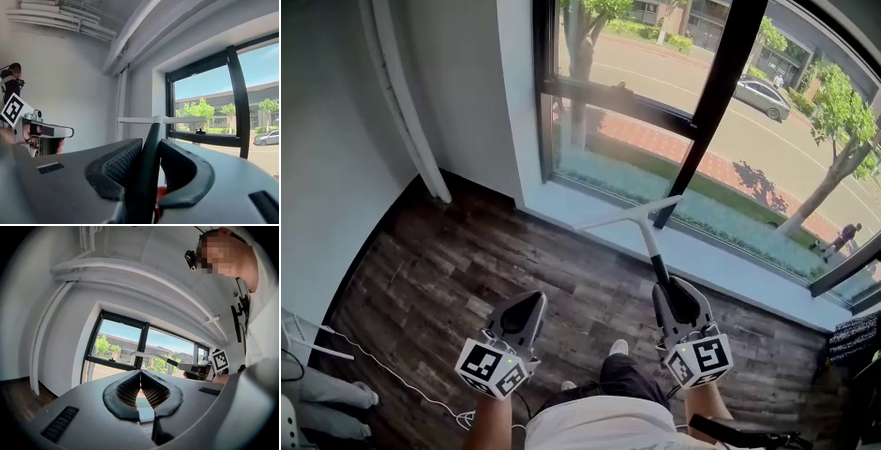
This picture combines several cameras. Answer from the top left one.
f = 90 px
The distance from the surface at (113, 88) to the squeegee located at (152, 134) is 202 centimeters.
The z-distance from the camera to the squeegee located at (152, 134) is 12 centimeters.
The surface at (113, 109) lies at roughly 198 centimeters from the camera.
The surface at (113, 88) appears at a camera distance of 197 centimeters.
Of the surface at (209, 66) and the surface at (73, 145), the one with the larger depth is the surface at (73, 145).
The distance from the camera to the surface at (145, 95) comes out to 133 centimeters.
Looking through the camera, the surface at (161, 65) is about 107 centimeters away.
